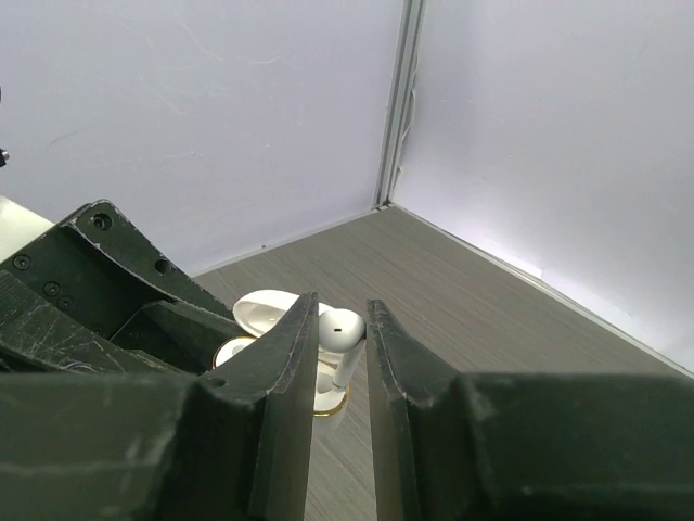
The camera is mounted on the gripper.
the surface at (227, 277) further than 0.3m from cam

yes

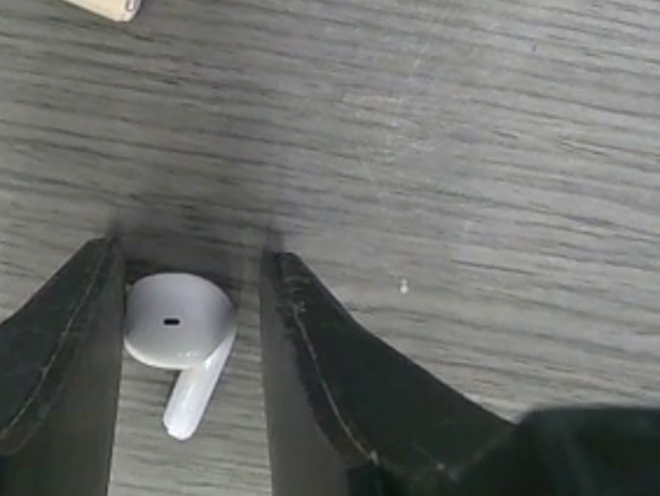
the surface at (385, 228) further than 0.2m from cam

no

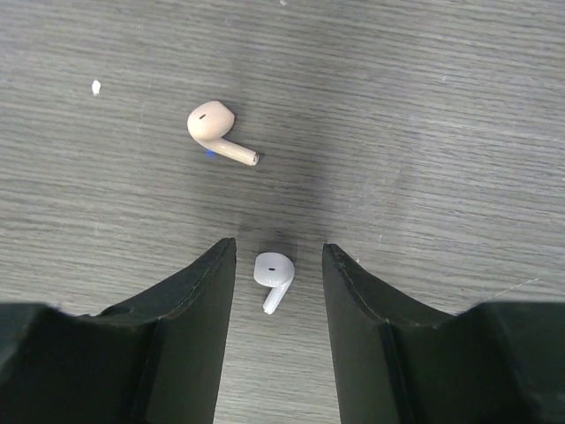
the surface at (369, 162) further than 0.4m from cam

no

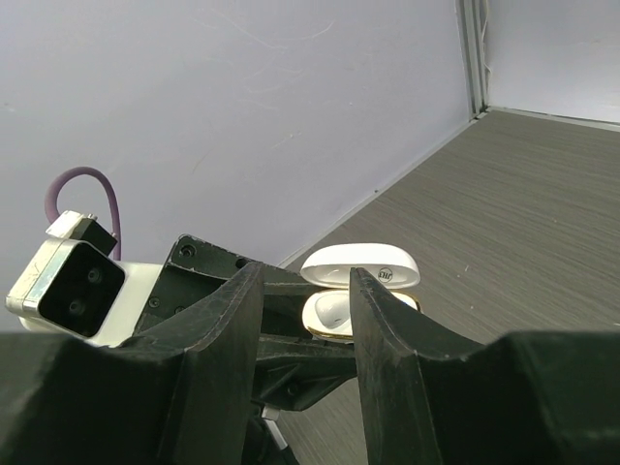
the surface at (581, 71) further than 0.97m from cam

no

